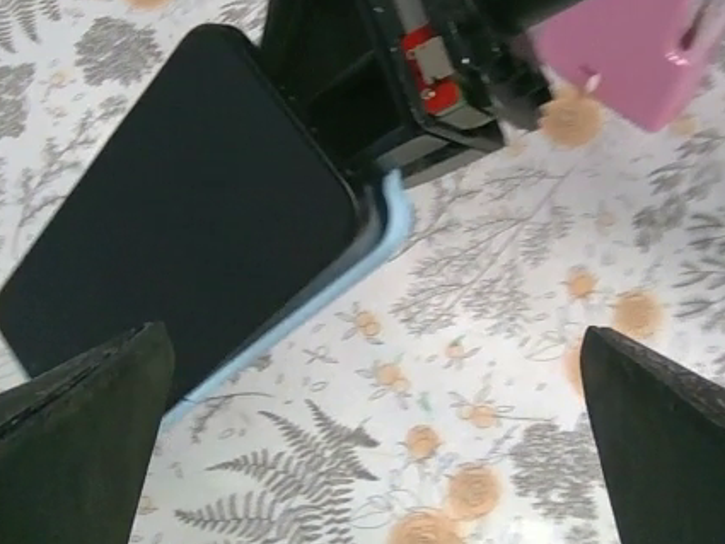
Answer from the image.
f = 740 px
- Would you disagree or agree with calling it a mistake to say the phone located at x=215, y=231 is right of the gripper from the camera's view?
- Agree.
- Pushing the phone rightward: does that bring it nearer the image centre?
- Yes.
